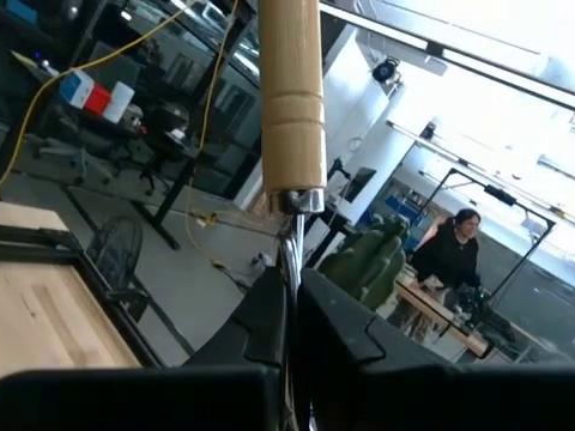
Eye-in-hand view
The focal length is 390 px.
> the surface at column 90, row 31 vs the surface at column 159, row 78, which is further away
The surface at column 159, row 78 is further away.
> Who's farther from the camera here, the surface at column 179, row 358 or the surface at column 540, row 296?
the surface at column 540, row 296
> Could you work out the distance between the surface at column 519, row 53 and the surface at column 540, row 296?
Close to 2.57 m.
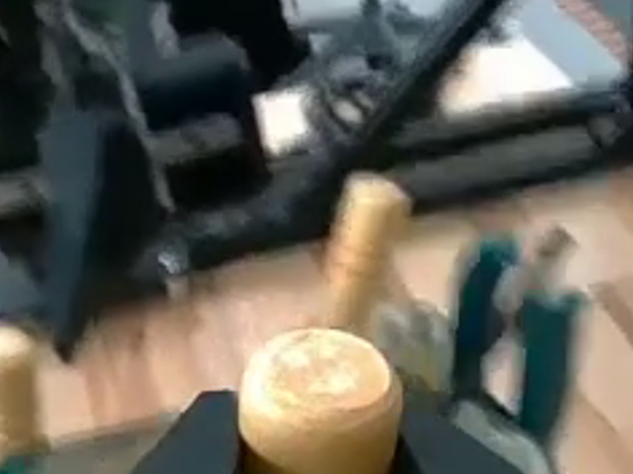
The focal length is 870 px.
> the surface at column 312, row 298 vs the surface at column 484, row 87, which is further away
The surface at column 484, row 87 is further away.
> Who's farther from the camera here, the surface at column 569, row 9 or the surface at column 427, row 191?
the surface at column 569, row 9
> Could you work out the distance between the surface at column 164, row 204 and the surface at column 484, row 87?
Close to 0.38 m.
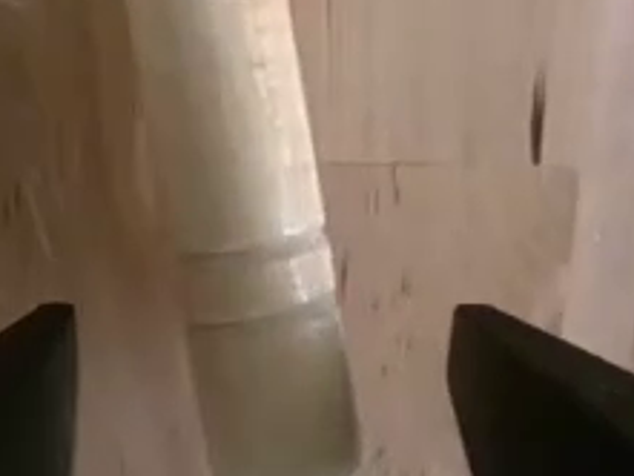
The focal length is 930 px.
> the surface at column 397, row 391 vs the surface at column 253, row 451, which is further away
The surface at column 397, row 391 is further away.
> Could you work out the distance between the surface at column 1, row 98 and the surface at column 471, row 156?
Close to 0.06 m.
